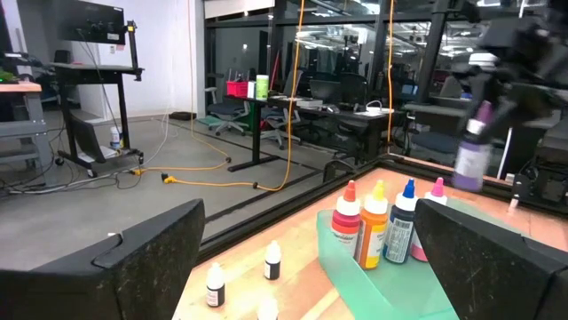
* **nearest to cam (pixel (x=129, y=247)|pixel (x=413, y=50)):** Pixel (x=129, y=247).
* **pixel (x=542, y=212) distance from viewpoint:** 0.588 m.
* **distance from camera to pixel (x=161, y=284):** 0.078 m.
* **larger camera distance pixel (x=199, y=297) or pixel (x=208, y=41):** Pixel (x=208, y=41).
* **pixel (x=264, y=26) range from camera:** 3.850 m.
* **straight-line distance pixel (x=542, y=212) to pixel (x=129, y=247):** 0.774 m.
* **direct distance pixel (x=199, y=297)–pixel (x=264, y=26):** 4.059 m.
